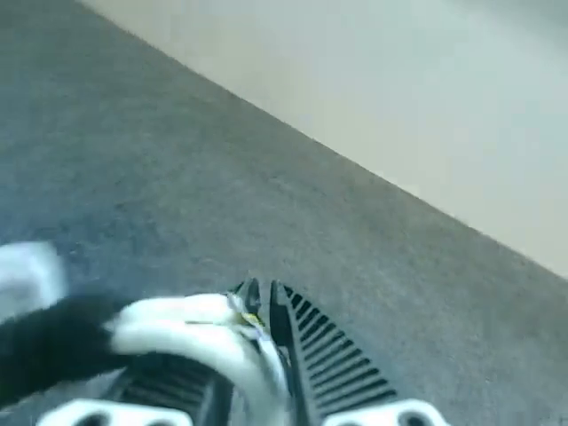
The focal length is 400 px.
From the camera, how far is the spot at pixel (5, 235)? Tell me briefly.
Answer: It's about 31.0 cm away.
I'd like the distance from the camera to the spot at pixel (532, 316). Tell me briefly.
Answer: Close to 43.9 cm.
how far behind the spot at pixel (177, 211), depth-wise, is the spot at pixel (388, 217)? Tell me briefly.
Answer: Depth difference is 8.7 cm.
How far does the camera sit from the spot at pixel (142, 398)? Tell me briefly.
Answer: Approximately 8.0 cm.
